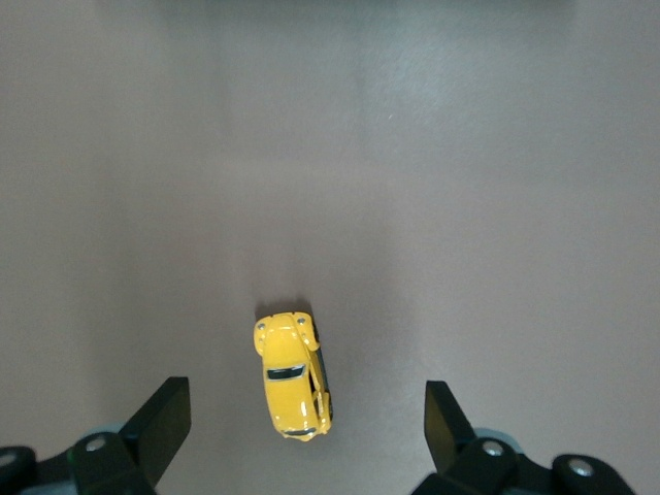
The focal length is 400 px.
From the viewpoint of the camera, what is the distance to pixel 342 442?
34.0cm

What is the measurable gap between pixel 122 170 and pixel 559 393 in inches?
15.20

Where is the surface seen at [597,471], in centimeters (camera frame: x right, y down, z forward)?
(6.2, 5.2, 9.3)

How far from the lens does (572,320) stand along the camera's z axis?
0.988ft

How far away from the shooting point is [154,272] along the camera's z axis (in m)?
0.324

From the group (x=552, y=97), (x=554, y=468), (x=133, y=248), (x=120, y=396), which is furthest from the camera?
(x=120, y=396)

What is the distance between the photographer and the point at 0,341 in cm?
35.0

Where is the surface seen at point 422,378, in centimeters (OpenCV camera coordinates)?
(7.2, 10.3, 32.2)

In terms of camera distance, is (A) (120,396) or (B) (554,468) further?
(A) (120,396)

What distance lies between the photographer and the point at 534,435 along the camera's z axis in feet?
1.057

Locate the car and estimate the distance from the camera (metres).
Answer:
(293, 374), 0.300 metres

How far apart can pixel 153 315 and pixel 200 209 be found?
10.0cm

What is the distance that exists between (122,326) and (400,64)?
303 millimetres

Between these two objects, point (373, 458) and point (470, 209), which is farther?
point (373, 458)

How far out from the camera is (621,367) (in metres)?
0.305

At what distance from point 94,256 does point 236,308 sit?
0.412ft

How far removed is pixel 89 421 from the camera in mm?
358

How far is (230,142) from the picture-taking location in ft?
0.980
